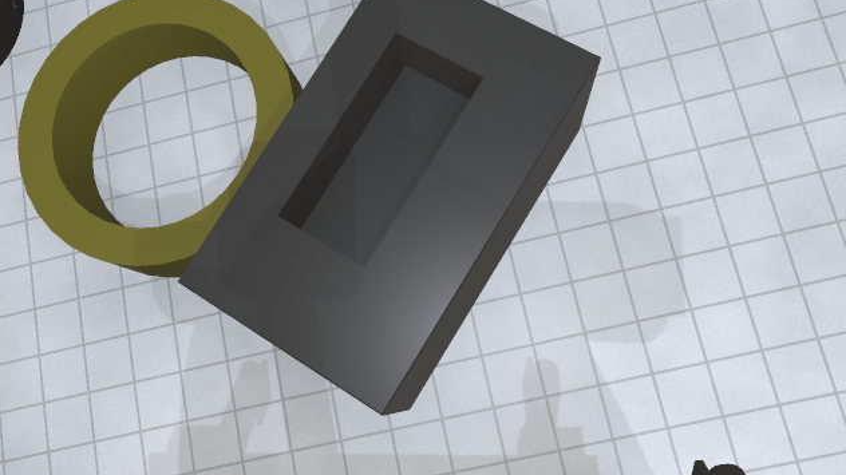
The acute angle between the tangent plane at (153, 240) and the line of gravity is 90 deg.
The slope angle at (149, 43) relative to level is 90 deg.
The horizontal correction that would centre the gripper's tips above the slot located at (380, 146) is 9 centimetres.
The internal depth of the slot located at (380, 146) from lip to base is 2 centimetres.
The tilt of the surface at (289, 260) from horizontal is 0 deg.
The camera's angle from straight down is 15 deg.
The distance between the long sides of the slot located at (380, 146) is 3 centimetres.
